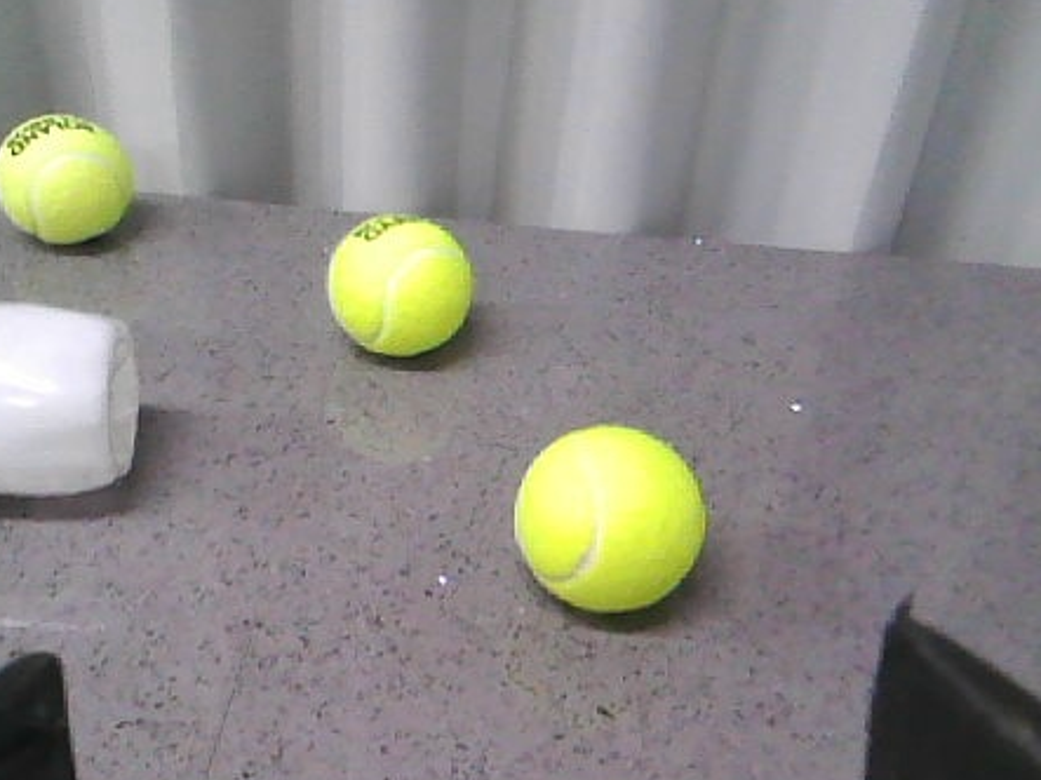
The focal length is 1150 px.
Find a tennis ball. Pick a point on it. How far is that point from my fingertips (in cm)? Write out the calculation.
Where the fingertips would meet: at (480, 722), depth ≈ 11.7 cm
Tennis ball: at (612, 515), depth ≈ 38.4 cm
Forward = object depth − fingertip depth = 38.4 − 11.7 = 26.7 cm
Right of the fingertips ≈ 5.1 cm
Down from the fingertips ≈ 0.5 cm
Distance = √(forward² + right² + down²) = √(26.7² + 5.1² + 0.5²) = 27.2 cm
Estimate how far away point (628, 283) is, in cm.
62.9
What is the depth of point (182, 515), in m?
0.450
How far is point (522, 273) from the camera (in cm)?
63.2
